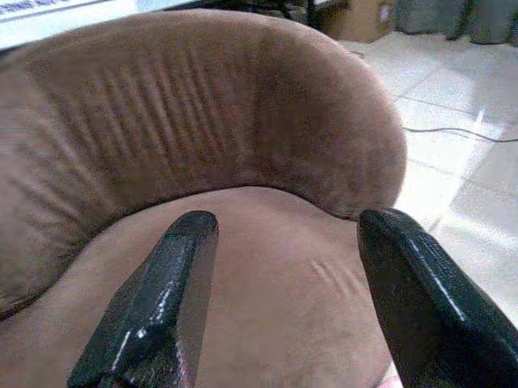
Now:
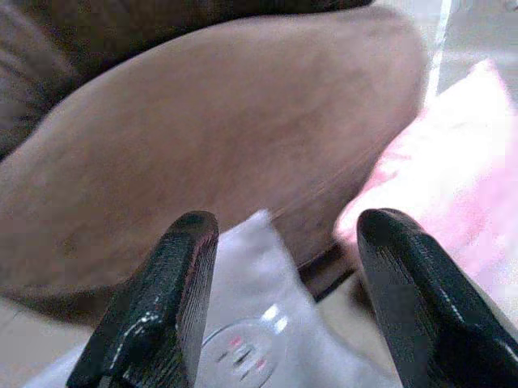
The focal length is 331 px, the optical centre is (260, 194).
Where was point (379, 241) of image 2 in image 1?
on the gripper
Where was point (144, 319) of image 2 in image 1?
on the gripper
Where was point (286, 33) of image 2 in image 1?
[289, 262]
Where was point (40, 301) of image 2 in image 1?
out of view
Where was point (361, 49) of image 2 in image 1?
[343, 308]
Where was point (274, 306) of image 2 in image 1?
out of view
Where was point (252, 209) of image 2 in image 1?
out of view
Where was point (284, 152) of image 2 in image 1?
out of view
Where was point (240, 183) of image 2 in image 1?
out of view
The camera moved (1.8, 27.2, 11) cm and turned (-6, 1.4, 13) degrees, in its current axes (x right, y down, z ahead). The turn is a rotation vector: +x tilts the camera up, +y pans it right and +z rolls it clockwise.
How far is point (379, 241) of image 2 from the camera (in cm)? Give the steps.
Match in image 1: it moves with the camera, so can't triangulate
Estimated depth ≈ 8.9 cm
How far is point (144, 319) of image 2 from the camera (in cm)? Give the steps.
Match in image 1: it moves with the camera, so can't triangulate
Estimated depth ≈ 5.7 cm
